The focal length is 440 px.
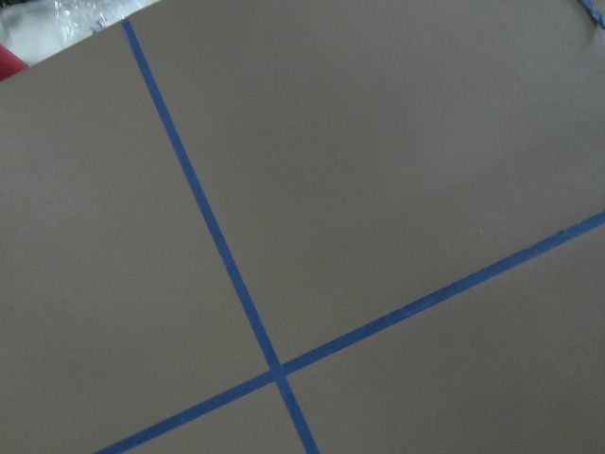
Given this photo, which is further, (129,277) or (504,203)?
(129,277)

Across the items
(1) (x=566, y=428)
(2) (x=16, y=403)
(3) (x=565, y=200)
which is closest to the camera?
(1) (x=566, y=428)

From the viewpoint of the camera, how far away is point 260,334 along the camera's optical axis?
38.1 cm

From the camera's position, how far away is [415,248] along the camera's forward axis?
0.379 metres

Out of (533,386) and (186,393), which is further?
(186,393)

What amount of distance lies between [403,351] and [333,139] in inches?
7.78

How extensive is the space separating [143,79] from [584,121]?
1.371ft

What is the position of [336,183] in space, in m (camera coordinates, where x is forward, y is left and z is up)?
(0.400, -0.030, 0.042)

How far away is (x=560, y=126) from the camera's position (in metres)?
0.384

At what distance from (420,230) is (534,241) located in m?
0.094

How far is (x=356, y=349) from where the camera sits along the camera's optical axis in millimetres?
369

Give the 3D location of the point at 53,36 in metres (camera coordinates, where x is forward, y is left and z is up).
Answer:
(0.582, 0.332, 0.257)

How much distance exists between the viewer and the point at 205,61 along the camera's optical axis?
1.451ft

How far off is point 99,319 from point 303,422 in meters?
0.206

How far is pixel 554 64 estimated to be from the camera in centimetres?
39.6

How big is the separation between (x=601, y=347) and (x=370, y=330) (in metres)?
0.181

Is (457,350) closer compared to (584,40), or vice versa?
(457,350)

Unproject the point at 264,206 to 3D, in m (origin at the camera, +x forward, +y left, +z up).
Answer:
(0.404, 0.036, 0.021)

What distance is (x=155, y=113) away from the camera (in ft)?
1.438

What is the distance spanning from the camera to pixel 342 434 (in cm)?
35.7

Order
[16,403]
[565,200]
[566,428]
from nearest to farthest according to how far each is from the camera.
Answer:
[566,428] < [565,200] < [16,403]

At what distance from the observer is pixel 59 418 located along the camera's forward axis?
15.27 inches

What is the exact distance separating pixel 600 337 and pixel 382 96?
27.3 cm
